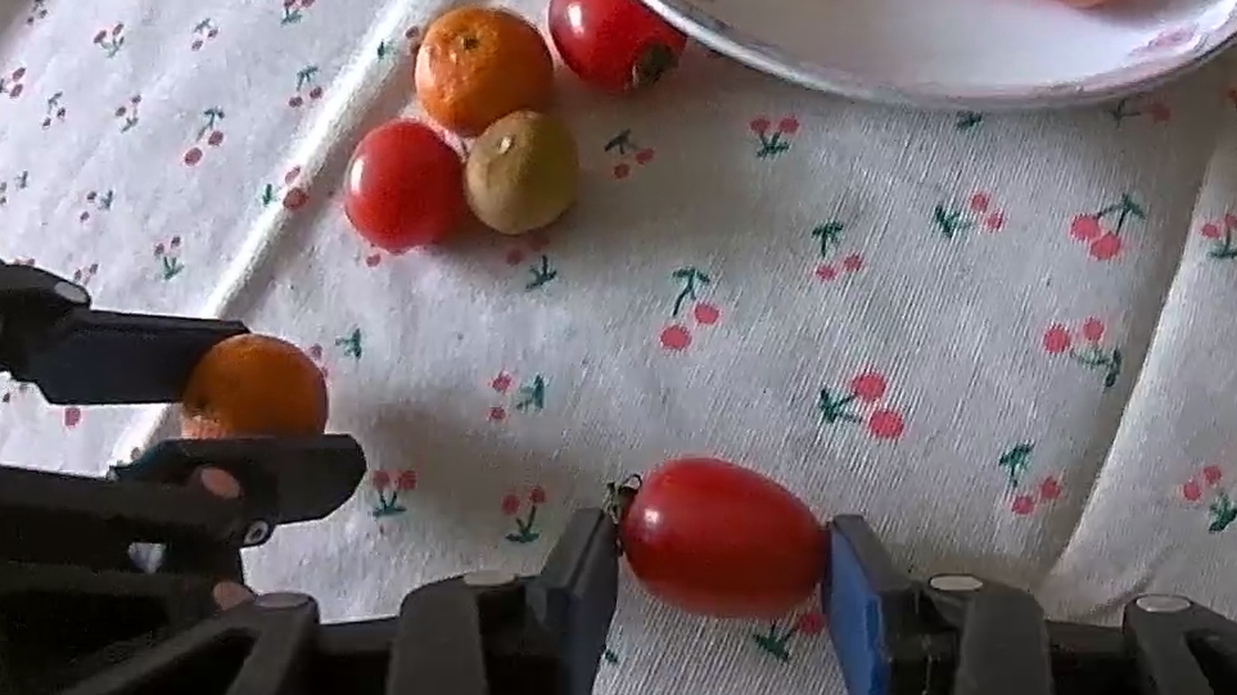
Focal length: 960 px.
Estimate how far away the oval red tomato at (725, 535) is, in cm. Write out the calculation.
Actual size ≈ 2.3 cm
Edges: (700, 613), (747, 469)
Apparent size = √((747 - 700)² + (613 - 469)²) = 151 px
Distance from the camera = focal length · actual size / apparent size = 960 · 2.3 / 151 = 14.6 cm
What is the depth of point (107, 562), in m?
0.104
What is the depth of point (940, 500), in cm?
17.6
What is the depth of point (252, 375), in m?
0.167
